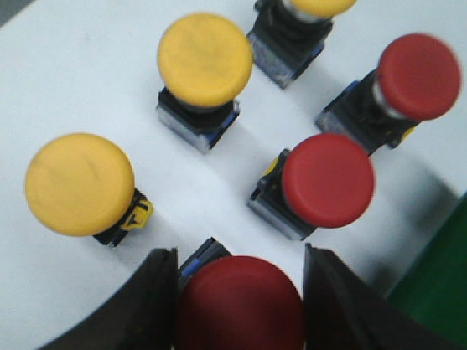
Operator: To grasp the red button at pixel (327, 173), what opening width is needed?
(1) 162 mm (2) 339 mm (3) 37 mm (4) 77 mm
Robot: (3) 37 mm
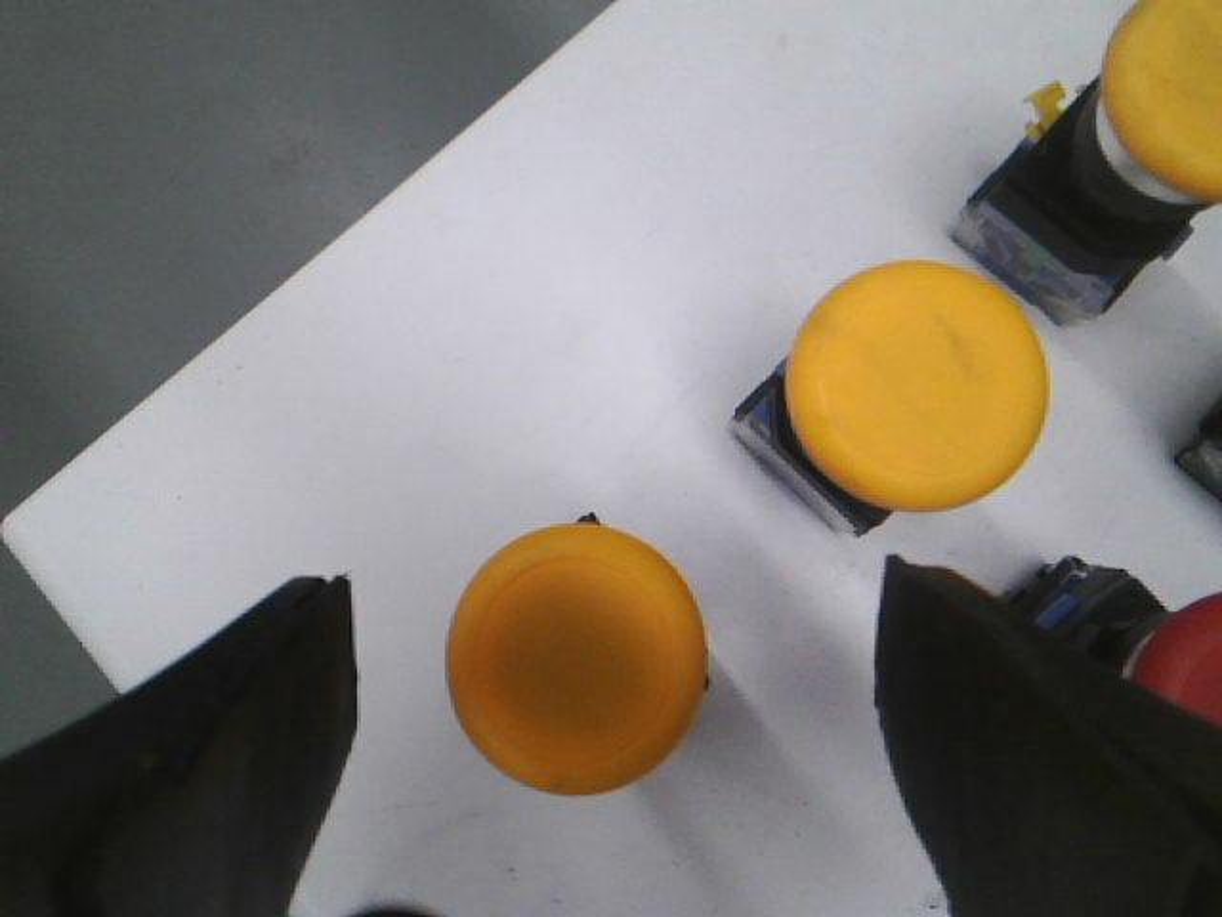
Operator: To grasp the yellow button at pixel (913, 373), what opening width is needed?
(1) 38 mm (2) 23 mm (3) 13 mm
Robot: (1) 38 mm
